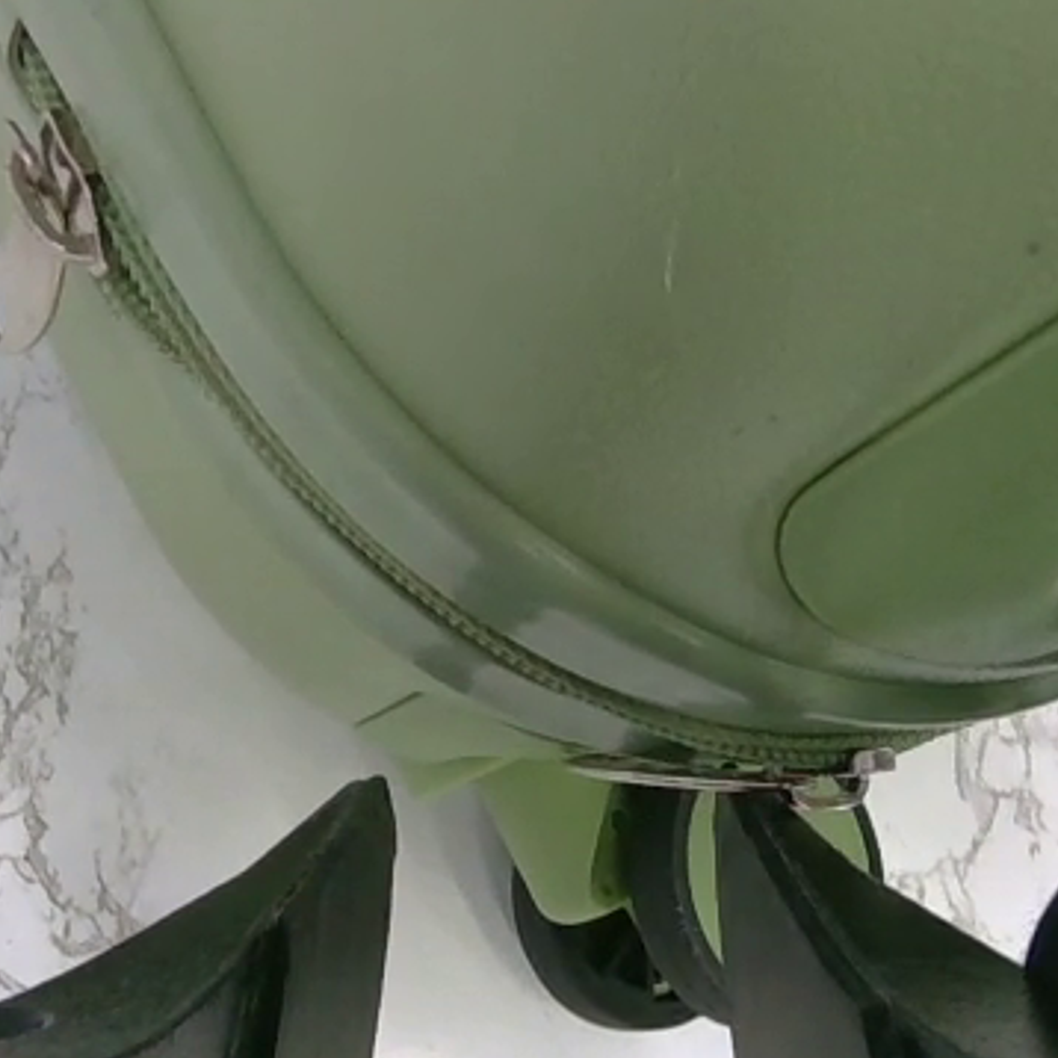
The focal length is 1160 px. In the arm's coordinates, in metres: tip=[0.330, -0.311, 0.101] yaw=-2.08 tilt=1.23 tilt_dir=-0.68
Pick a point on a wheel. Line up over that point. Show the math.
Wheel: at (598, 970)
Where the gripper would land: (554, 807)
Offset right in the picture ≈ 0.039 m
Offset up in the picture ≈ -0.016 m
Picture right, in the arm's axes = (cos(yaw), sin(yaw)) = (cos(-2.08), sin(-2.08)) = (-0.487, -0.873)
Picture up, in the arm's axes = (-sin(yaw), cos(yaw)) = (0.873, -0.487)
Move = offset right * picture right + offset up * picture up = 0.039 * (-0.487, -0.873) + (-0.016) * (0.873, -0.487) = (-0.033, -0.026) m
Goal = tip + move = (0.330, -0.311) + (-0.033, -0.026) = (0.297, -0.337) m
Length of the move = sqrt((-0.033)^2 + (-0.026)^2) = 0.042 m
Already lined up (within 0.02 m)? 0.042 >= 0.02, so no
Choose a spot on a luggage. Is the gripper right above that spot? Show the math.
Luggage: at (690, 376)
Where the gripper would land: (554, 807)
Offset right in the picture ≈ -0.021 m (as if seen from straight overhead; perspective puts the point's pixel right of the landing spot)
Offset up in the picture ≈ 0.018 m
Picture right, in the arm's axes = (cos(yaw), sin(yaw)) = (cos(-2.08), sin(-2.08)) = (-0.487, -0.873)
Picture up, in the arm's axes = (-sin(yaw), cos(yaw)) = (0.873, -0.487)
Move = offset right * picture right + offset up * picture up = -0.021 * (-0.487, -0.873) + 0.018 * (0.873, -0.487) = (0.026, 0.010) m
Goal = tip + move = (0.330, -0.311) + (0.026, 0.010) = (0.356, -0.301) m
Length of the move = sqrt(0.026^2 + 0.010^2) = 0.028 m
Lined up (within 0.02 m)? 0.028 >= 0.02, so no
